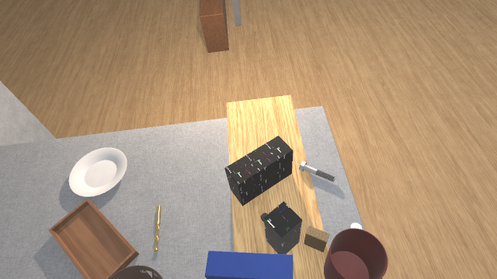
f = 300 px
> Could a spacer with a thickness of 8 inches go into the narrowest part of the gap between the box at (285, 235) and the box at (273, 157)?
nope
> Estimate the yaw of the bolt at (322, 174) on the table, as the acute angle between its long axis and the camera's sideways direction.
approximately 31°
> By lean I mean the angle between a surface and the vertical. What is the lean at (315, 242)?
approximately 1°
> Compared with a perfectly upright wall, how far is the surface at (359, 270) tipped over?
approximately 90°
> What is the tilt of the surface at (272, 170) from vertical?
approximately 0°
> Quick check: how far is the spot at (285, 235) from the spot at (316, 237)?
approximately 3 inches
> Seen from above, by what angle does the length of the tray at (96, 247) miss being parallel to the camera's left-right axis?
approximately 41°
